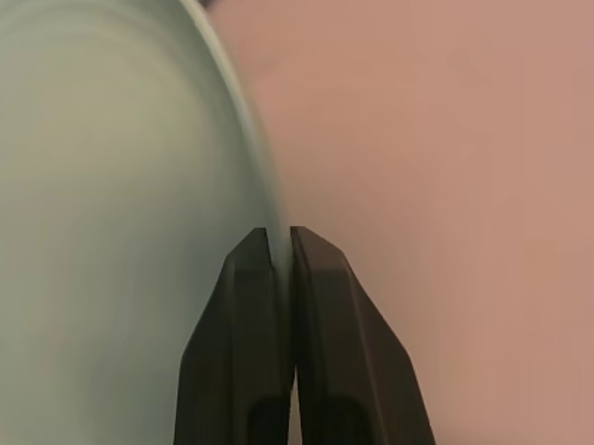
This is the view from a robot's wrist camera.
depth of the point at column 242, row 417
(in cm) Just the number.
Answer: 7.6
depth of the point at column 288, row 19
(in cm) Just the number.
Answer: 20.9
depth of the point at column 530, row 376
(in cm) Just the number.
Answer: 15.6
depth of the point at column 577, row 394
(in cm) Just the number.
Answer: 15.2
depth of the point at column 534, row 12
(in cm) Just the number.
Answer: 18.2
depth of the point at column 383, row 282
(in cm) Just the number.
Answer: 17.4
